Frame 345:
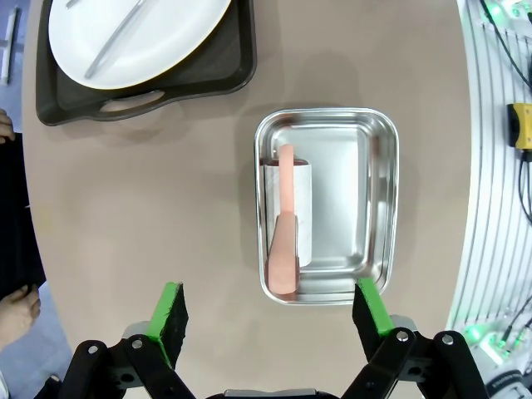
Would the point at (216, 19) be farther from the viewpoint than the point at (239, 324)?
No
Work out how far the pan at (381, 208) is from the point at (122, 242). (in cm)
30.3 cm
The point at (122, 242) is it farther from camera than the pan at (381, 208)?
Yes
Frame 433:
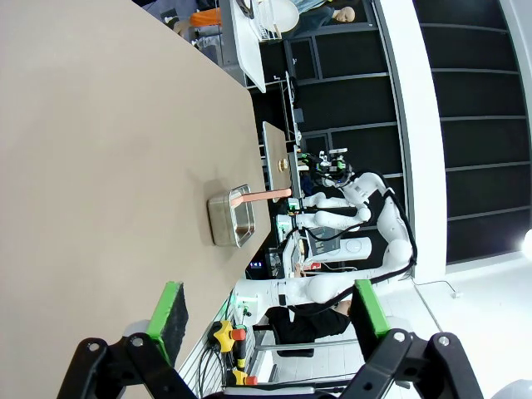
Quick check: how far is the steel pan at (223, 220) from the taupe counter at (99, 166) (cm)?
33.5 cm
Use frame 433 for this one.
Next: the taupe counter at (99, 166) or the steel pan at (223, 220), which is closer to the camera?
The taupe counter
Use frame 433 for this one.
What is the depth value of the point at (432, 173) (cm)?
354.3 cm
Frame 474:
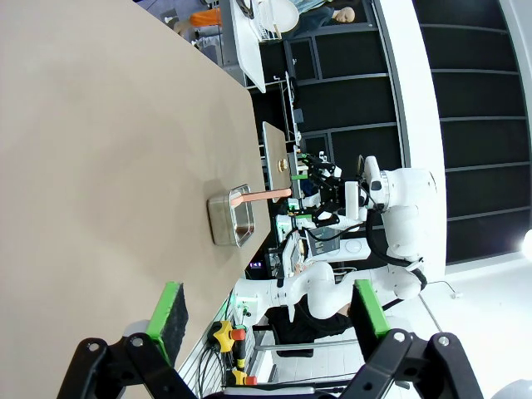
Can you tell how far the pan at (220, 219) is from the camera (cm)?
62.1 cm
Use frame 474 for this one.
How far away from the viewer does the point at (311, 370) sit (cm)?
265.5 cm
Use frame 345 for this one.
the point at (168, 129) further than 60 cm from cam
No
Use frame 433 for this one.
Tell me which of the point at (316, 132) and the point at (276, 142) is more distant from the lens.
The point at (316, 132)
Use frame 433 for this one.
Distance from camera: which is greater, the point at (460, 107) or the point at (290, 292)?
The point at (460, 107)
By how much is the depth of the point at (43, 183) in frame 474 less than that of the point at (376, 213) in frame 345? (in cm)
7.3 cm
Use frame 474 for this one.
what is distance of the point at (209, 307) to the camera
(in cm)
56.2 cm
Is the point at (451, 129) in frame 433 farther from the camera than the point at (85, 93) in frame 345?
Yes
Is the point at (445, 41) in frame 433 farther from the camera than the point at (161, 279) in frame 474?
Yes
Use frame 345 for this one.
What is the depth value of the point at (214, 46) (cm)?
28.8 cm
